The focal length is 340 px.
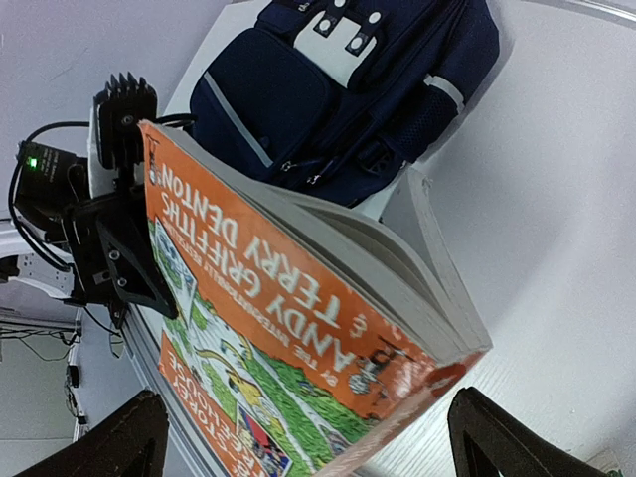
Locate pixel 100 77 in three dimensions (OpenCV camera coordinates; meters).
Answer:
(-0.483, -0.374, 0.626)

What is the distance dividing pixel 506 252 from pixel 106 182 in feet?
1.026

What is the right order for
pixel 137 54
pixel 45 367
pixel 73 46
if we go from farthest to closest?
1. pixel 45 367
2. pixel 137 54
3. pixel 73 46

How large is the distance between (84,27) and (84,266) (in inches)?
27.20

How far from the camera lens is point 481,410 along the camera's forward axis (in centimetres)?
7.9

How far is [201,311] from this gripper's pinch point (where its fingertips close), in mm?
63

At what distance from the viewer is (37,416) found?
1.181 m

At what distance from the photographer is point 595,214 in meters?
0.218

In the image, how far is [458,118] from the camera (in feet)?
1.022

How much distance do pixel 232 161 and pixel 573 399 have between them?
0.414 m

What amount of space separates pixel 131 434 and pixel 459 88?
32.6cm

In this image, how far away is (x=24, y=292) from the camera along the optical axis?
2.362 ft

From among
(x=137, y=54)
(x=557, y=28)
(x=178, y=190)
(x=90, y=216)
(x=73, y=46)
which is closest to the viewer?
(x=178, y=190)

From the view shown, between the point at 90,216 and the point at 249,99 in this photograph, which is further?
the point at 249,99

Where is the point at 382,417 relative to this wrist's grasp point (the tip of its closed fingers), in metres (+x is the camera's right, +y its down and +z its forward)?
(0.016, -0.004, -0.014)

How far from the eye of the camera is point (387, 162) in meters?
0.310

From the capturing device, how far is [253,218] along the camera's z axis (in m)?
0.092

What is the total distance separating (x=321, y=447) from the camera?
3.99 inches

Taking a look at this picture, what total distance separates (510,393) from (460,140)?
239 millimetres

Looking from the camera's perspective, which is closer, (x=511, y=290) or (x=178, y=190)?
(x=178, y=190)

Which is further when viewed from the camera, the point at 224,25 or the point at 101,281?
the point at 224,25

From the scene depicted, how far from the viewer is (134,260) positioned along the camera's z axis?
167 mm

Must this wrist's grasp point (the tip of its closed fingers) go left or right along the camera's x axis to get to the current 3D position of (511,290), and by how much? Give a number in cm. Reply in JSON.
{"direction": "right", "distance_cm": 16.8}

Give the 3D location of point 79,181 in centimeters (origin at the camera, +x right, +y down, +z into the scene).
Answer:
(-18.6, -4.7, 23.0)

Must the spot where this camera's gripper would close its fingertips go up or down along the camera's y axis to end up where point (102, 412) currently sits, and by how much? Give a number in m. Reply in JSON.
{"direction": "down", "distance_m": 0.391}

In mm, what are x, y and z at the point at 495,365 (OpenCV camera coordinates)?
(157, 107, 250)

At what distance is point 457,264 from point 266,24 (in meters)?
0.380
